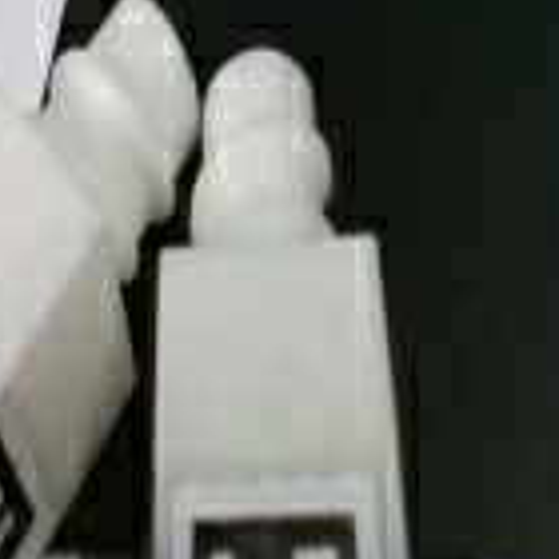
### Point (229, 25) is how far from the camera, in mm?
142 millimetres

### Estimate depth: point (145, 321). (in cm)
11.7 centimetres

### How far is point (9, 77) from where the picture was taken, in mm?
134 millimetres

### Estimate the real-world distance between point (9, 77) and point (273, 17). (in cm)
5.9 centimetres

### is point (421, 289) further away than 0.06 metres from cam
yes

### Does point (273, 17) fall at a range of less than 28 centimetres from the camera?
yes

